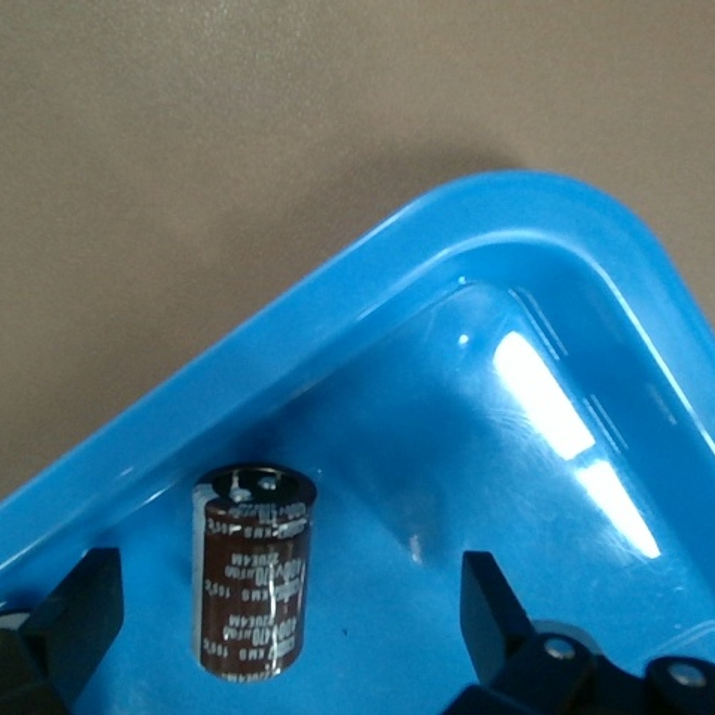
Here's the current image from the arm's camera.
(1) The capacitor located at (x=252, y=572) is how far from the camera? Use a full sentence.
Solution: As far as I can tell, the capacitor located at (x=252, y=572) is 5.2 inches from the camera.
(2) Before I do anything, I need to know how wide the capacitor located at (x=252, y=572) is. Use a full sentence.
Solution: The width across the capacitor located at (x=252, y=572) works out to 1.1 inches.
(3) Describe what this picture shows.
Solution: A brown cylindrical capacitor with white printing sits in a shiny blue plastic tray on a brown surface, with black gripper fingers at the bottom edge.
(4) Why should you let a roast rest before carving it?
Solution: Resting helps the meat keep more of its juices when you cut it.
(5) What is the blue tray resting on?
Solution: A brown surface
